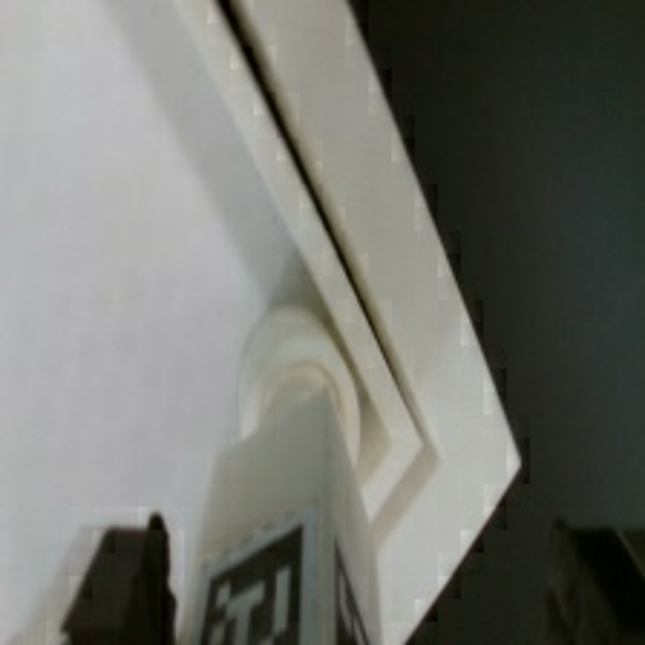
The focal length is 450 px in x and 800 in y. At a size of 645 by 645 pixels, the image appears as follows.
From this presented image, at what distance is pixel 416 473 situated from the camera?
0.432 feet

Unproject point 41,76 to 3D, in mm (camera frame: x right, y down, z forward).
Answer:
(-77, -37, 123)

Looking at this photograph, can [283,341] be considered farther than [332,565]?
Yes

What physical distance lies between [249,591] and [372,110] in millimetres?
72

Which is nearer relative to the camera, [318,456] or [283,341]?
[318,456]

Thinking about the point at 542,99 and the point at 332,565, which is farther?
the point at 542,99

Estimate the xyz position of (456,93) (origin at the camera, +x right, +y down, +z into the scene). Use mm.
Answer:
(42, -41, 149)

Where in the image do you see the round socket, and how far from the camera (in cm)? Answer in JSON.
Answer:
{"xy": [306, 364], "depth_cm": 12.5}

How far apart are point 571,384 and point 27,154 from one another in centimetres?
18.4

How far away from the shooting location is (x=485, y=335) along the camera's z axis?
0.162 meters

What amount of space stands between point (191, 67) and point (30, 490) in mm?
85

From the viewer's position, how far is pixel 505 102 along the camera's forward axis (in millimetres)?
152

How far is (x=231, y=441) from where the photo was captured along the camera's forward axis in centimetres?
14.6

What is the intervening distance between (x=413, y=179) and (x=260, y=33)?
0.044m

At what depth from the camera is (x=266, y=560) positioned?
0.085 meters

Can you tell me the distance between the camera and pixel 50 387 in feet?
0.435

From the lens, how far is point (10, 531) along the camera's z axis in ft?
0.443

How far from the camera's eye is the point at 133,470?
14.1 centimetres
